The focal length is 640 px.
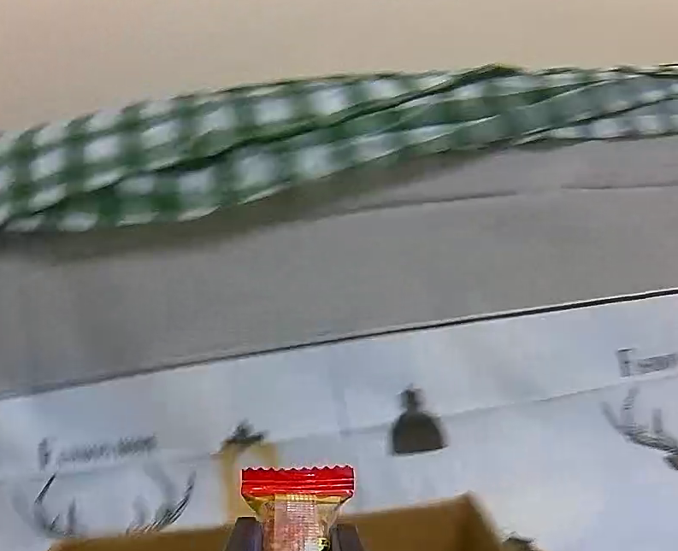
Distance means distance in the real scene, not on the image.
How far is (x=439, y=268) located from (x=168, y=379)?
0.963 ft

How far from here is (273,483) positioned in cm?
14.0

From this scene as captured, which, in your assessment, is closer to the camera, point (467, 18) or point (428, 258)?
point (428, 258)

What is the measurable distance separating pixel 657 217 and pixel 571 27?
30.8 cm

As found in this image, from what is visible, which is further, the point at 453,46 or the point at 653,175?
the point at 453,46

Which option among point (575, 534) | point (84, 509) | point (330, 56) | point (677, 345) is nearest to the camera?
point (575, 534)

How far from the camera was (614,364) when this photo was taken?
0.628 metres

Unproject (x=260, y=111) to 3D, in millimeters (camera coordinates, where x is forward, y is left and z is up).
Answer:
(665, 81, 177)

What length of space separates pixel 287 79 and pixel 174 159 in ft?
0.714

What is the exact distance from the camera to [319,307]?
633 millimetres

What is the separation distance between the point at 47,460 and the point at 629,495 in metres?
0.584

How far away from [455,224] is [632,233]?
0.689 feet

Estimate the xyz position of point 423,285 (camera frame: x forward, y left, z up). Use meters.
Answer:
(0.644, -0.085, -0.009)

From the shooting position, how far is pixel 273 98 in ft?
2.223

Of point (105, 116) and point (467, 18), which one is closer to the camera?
point (105, 116)

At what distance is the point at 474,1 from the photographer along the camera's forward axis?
79.2cm

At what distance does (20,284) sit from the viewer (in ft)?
2.005

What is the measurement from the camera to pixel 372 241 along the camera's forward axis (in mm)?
646

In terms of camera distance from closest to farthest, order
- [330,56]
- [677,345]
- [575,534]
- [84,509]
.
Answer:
1. [575,534]
2. [84,509]
3. [677,345]
4. [330,56]

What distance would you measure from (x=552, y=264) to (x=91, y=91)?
1.948ft

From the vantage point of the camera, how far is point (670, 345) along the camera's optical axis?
0.634 metres

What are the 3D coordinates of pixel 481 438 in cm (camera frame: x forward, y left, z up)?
(60.3, -14.2, -15.7)

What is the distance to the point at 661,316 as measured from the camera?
0.646 m
